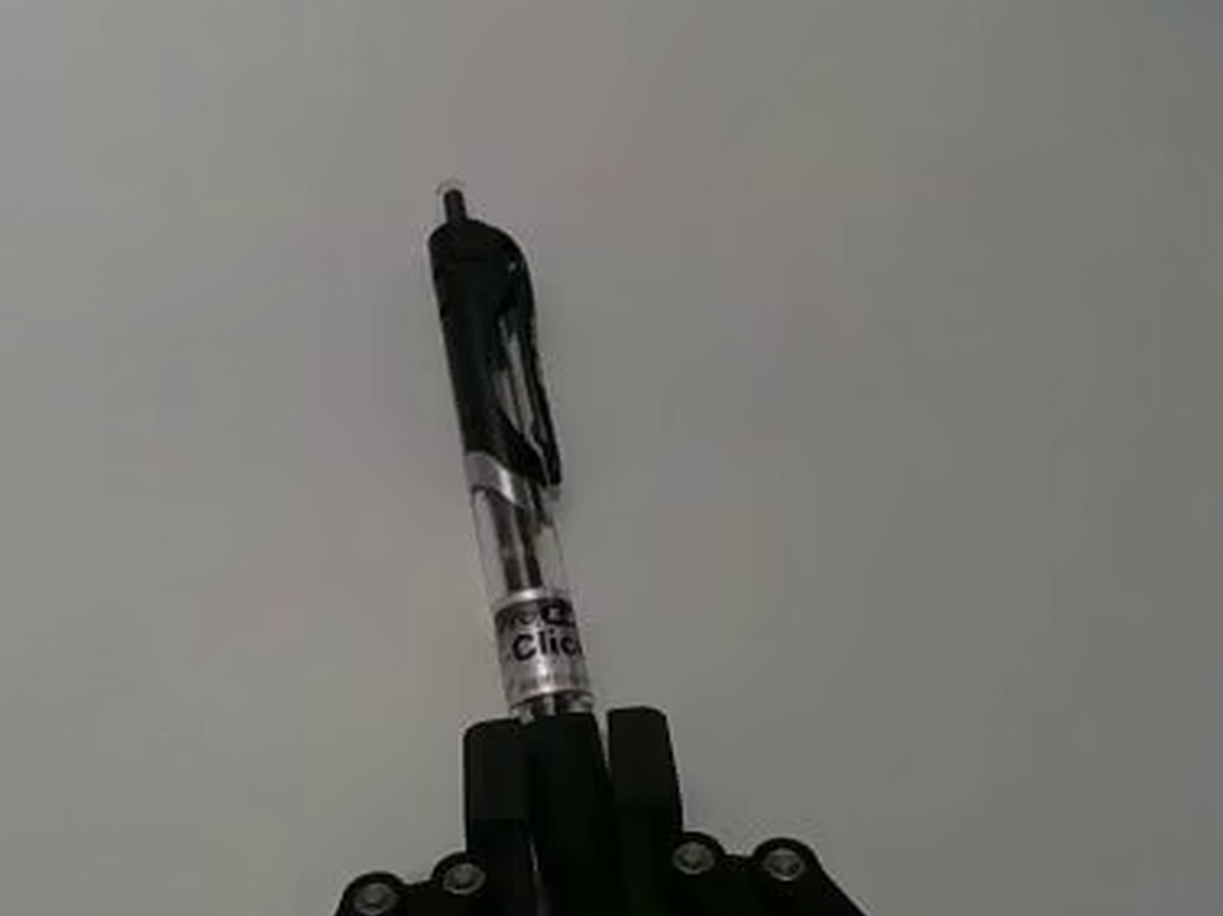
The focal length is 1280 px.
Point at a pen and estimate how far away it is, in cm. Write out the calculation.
Position in the image: (480, 263)
Edge pixels: (462, 456), (555, 440)
Size in pixels = √((555 − 462)² + (456 − 440)²) = 94 px
True size ≈ 1.4 cm
Distance = focal length × true size ÷ size in pixels = 1280 × 1.4 ÷ 94 = 19.1 cm
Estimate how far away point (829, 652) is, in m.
0.185
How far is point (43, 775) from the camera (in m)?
0.177
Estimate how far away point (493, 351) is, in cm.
19.8
